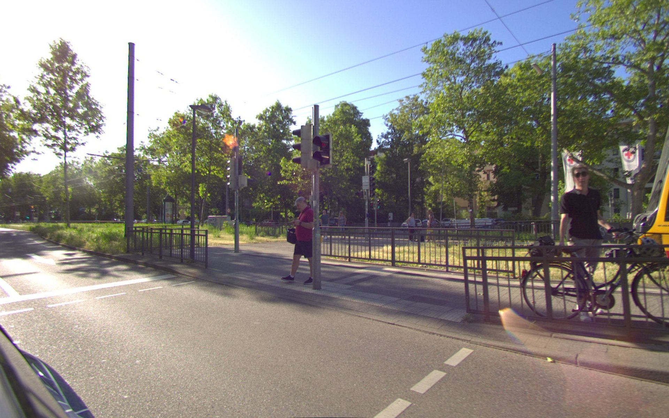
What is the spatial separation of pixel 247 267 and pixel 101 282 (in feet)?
11.9

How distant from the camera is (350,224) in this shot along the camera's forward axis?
5259 cm

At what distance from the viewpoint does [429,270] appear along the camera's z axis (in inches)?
335

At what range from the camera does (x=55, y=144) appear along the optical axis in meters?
22.5

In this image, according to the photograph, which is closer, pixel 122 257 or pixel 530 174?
pixel 122 257

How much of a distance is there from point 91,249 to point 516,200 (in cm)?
5075

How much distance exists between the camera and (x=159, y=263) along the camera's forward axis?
35.9 feet

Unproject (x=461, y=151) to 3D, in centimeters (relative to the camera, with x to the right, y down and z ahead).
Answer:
(988, -408, 2592)

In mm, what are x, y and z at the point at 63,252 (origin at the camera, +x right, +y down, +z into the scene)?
(-13276, 2152, 17339)

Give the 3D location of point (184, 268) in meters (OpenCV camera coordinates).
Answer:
(-4.18, 1.70, 10.01)

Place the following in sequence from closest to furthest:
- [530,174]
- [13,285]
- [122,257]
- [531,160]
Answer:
1. [13,285]
2. [122,257]
3. [531,160]
4. [530,174]

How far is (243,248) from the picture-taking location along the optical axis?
16443mm

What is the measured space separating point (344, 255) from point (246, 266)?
2957 mm

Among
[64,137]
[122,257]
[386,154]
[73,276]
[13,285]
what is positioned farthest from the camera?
[386,154]

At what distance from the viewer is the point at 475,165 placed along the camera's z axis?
25158mm

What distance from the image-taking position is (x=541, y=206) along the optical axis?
46935mm

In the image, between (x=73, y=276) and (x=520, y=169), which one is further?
(x=520, y=169)

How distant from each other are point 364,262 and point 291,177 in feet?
101

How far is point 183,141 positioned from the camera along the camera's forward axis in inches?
1244

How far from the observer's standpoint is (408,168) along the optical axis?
63.5 feet

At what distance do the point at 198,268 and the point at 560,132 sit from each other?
24699mm

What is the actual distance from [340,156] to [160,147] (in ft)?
95.1

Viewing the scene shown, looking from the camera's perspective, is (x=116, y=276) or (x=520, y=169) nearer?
(x=116, y=276)
